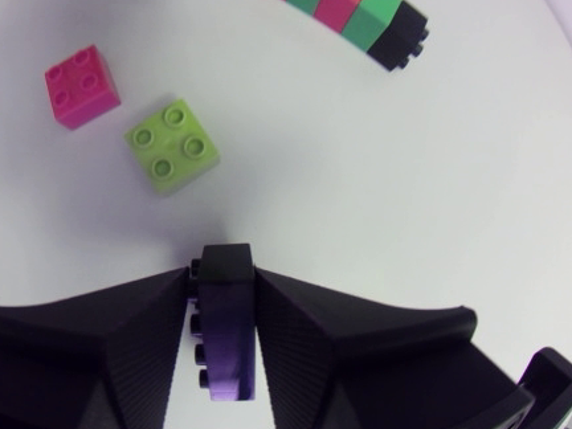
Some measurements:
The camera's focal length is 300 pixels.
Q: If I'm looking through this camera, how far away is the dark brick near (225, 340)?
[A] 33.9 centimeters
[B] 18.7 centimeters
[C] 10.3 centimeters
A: C
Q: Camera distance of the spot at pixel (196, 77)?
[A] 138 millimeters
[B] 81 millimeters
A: A
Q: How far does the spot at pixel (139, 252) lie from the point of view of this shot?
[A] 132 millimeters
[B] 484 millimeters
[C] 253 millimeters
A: A
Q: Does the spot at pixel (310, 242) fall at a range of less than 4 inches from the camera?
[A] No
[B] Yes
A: A
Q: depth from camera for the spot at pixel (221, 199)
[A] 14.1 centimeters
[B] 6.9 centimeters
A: A
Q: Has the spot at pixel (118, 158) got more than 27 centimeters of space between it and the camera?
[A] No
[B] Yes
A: A
